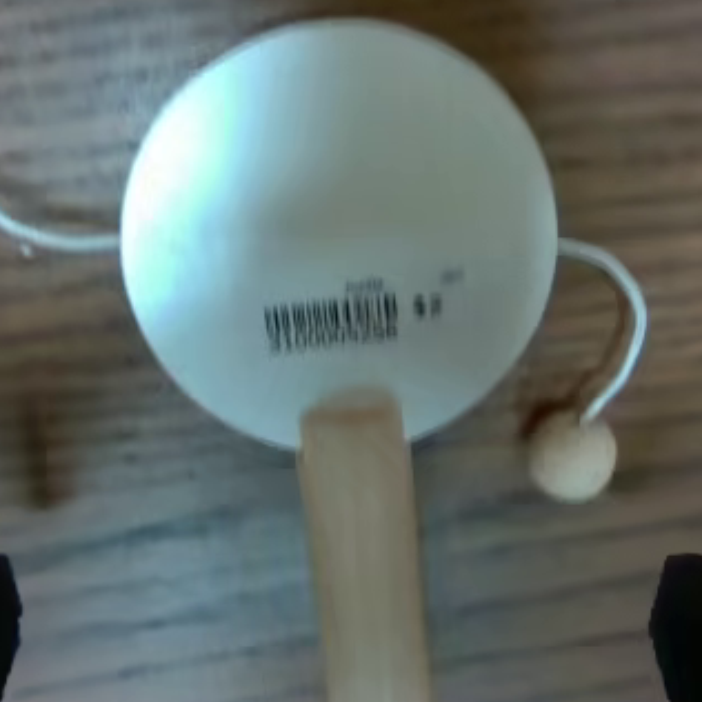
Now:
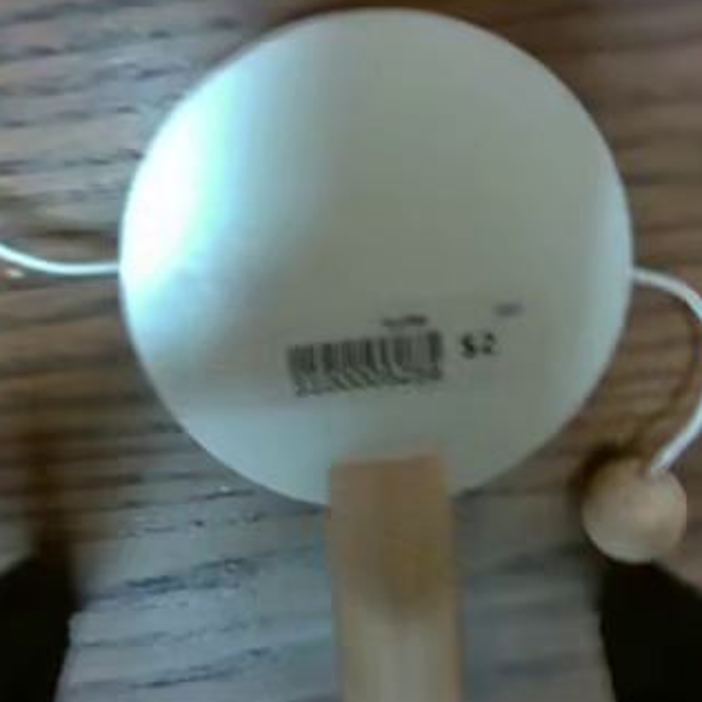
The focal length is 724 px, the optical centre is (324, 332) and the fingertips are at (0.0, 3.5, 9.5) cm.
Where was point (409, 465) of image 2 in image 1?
[372, 411]
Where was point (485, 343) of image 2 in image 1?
[433, 304]
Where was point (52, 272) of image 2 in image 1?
[59, 247]
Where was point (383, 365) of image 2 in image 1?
[346, 324]
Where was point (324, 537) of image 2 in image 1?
[298, 482]
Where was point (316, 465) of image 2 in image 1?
[290, 413]
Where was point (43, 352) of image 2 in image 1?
[51, 320]
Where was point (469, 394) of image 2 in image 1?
[421, 349]
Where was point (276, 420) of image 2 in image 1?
[256, 374]
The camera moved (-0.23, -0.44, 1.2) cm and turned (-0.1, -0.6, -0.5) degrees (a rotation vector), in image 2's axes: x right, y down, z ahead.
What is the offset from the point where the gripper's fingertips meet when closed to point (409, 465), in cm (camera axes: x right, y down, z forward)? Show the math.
Match in image 1: (372, 411)
Lens distortion: small
With the camera's turn undone = (372, 411) rotated by (0.1, 0.6, 0.5) degrees = (379, 410)
Disparity in y = 410 − 465 = -55 px
Pixels from centre = 410 − 332 = 78 px
Depth = (focal length × move down − pixels from centre × move ahead) / disparity = (724 × (-0.44) − 78 × 1.2) / (-55) = (-318.56 − 93.6) / (-55) = -412.16 / (-55) = 7.5 cm
Right of the camera = (x − centre x) × depth / focal length = (409 − 324) × 7.5 / 724 = 0.9 cm
Down from the camera = (y − centre y) × depth / focal length = (465 − 332) × 7.5 / 724 = 1.4 cm
From the fingertips = (right, down, depth) − fingertips = (0.9, 1.4, 7.5) − (0.0, 3.5, 9.5) = (0.9, -2.1, -2.0) cm
Between the fingers? no
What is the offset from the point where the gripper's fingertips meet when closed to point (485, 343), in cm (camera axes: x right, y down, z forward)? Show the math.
Match in image 1: (433, 304)
Lens distortion: small
With the camera's turn undone = (433, 304) rotated by (0.1, 0.6, 0.5) degrees = (441, 304)
Disparity in x = 441 − 485 = -44 px
Pixels from centre = 441 − 324 = 117 px
Depth = (focal length × move right − pixels from centre × move ahead) / disparity = (724 × (-0.23) − 117 × 1.2) / (-44) = (-166.52 − 140.4) / (-44) = -306.92 / (-44) = 7.0 cm
Right of the camera = (x − centre x) × depth / focal length = (485 − 324) × 7.0 / 724 = 1.6 cm
Down from the camera = (y − centre y) × depth / focal length = (343 − 332) × 7.0 / 724 = 0.1 cm
From the fingertips = (right, down, depth) − fingertips = (1.6, 0.1, 7.0) − (0.0, 3.5, 9.5) = (1.6, -3.4, -2.5) cm
Between the fingers? no
